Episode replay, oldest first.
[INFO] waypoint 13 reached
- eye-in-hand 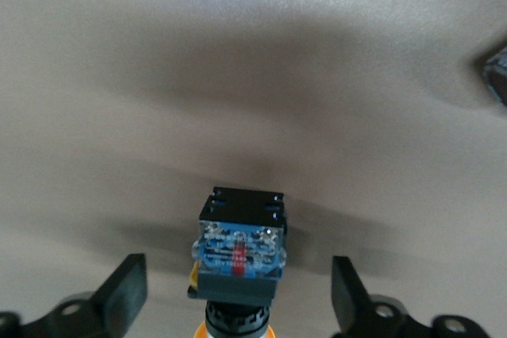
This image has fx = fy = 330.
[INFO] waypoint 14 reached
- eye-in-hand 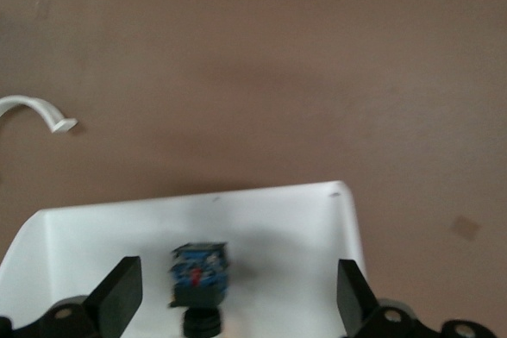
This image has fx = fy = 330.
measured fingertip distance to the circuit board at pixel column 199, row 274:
0.10 m
